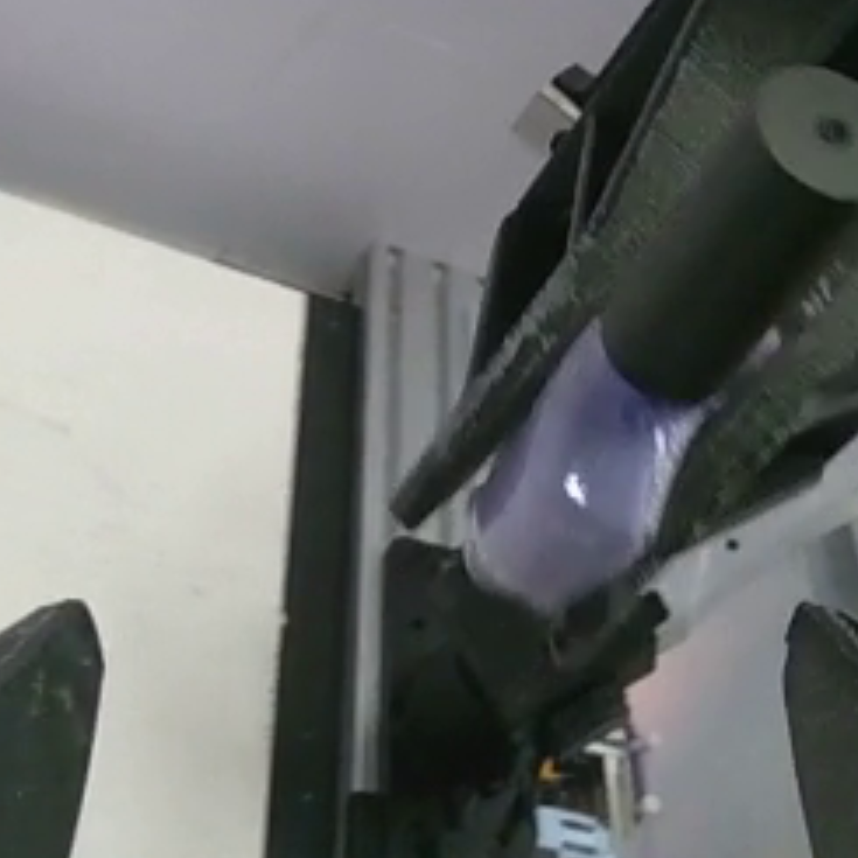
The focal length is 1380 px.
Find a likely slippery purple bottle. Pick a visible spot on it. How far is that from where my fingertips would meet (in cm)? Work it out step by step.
Where the fingertips would meet: pixel (441, 635), depth ≈ 14.9 cm
Likely slippery purple bottle: pixel (576, 488), depth ≈ 14.7 cm
Ahead = object depth - fingertip depth = 14.7 - 14.9 = -0.2 cm
Right of the fingertips ≈ 1.4 cm
Down from the fingertips ≈ -1.6 cm
Straight-line distance = √(ahead² + right² + down²) = √((-0.2)² + 1.4² + (-1.6)²) = 2.1 cm
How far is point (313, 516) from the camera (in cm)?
66.8
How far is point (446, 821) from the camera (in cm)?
59.0
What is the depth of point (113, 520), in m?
0.615
